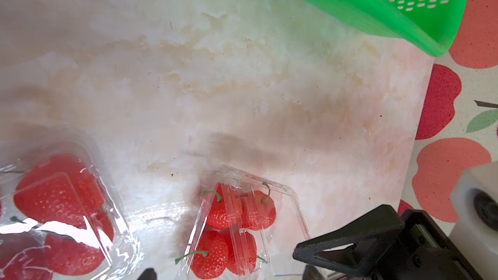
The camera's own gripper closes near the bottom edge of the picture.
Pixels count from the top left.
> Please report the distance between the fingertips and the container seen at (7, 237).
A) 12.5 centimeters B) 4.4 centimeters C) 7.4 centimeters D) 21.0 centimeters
A)
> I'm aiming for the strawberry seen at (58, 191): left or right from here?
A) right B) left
B)
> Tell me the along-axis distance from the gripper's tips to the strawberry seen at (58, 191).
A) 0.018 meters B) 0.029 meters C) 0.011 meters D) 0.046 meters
D)
